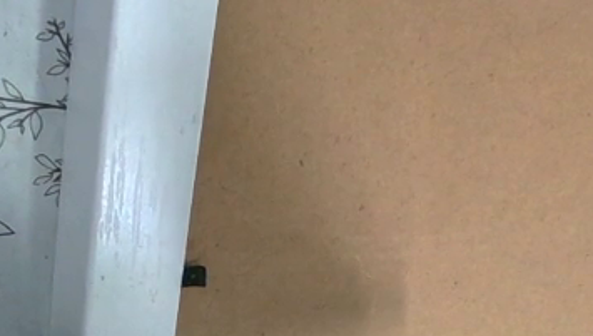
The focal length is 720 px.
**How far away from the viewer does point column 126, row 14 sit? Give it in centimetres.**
Approximately 12.6 cm.

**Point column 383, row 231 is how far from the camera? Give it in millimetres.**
Approximately 175 mm.

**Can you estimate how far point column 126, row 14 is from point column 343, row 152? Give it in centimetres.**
Approximately 6.0 cm.

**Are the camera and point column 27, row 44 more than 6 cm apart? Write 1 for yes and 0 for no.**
1

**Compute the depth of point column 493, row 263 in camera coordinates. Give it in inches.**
Approximately 7.6 in.

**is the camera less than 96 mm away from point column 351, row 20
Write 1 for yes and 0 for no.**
0

